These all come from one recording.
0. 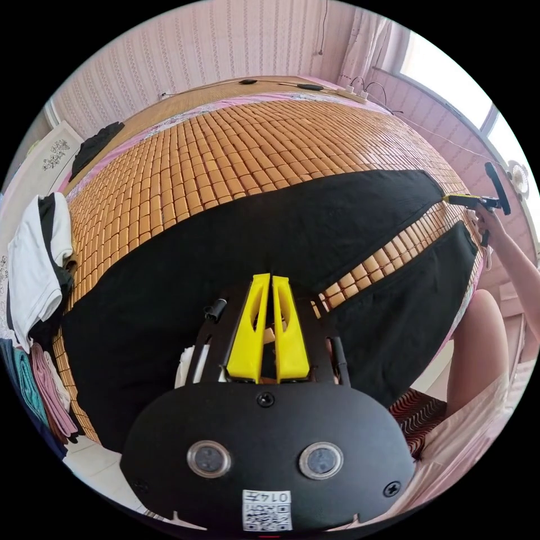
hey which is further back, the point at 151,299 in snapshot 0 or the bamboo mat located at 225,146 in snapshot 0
the bamboo mat located at 225,146 in snapshot 0
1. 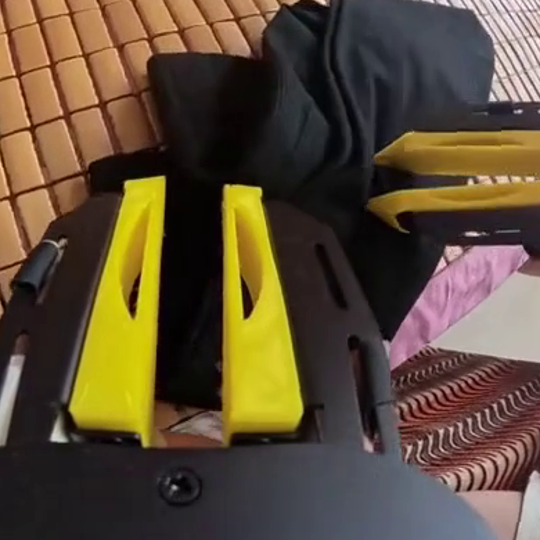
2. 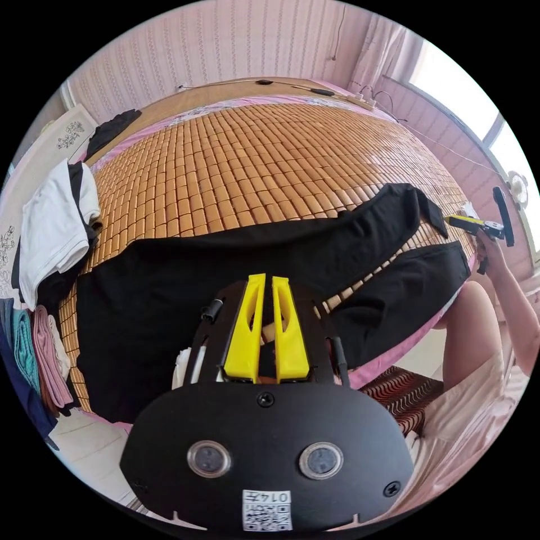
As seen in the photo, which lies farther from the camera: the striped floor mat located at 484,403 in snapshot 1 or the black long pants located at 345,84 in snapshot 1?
the striped floor mat
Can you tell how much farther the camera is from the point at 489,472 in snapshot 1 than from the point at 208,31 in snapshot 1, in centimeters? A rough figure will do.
around 9 cm
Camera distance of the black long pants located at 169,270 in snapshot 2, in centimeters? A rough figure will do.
around 21 cm
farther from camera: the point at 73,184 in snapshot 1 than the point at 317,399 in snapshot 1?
yes
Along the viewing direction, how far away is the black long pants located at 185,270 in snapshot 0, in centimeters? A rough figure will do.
around 19 cm
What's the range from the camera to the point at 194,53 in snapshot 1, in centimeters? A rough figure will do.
around 24 cm
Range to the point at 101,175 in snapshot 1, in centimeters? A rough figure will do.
around 22 cm
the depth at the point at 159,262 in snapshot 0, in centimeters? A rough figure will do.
around 19 cm
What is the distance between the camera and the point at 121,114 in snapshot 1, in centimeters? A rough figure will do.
around 24 cm
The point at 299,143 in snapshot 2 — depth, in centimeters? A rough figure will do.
around 33 cm
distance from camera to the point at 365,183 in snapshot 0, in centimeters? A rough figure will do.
around 25 cm
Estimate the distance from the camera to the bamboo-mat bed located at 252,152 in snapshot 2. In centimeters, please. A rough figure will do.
around 32 cm
